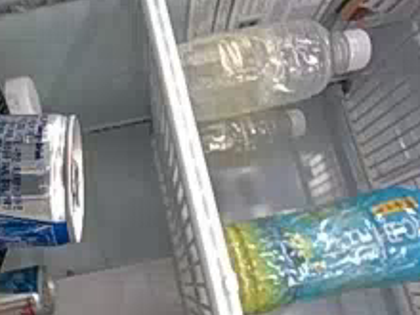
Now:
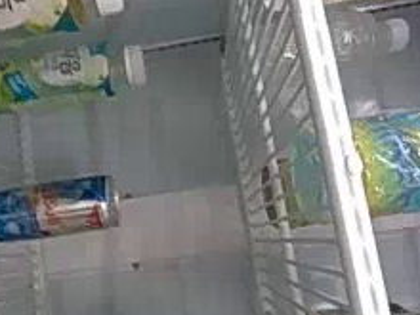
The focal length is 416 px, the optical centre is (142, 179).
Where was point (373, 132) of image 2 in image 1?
[260, 237]
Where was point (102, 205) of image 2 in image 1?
[34, 296]
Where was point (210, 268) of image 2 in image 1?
out of view
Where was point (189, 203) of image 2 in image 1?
[128, 277]
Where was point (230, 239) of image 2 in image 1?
[168, 311]
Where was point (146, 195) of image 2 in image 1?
[86, 272]
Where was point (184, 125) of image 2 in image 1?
[120, 201]
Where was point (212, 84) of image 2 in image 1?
[145, 162]
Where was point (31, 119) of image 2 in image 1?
out of view
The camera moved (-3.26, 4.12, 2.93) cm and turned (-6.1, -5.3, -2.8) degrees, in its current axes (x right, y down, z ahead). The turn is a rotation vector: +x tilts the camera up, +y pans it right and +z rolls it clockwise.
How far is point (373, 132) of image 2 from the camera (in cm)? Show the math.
Match in image 1: (260, 237)
Lens distortion: small
With the camera's turn undone = (260, 237) rotated by (6.1, 5.3, 2.8) degrees = (299, 200)
Disparity in x = 299 - 373 = -74 px
Pixels from centre = 299 - 142 = 157 px
Depth = (focal length · move right - pixels from centre · move ahead) / disparity = (416 · (-3.26) - 157 · 2.93) / (-74) = (-1356.16 - 460.01) / (-74) = -1816.17 / (-74) = 24.5 cm
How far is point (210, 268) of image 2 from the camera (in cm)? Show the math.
Match in image 1: out of view, so can't triangulate
Estimated depth ≈ 52.4 cm
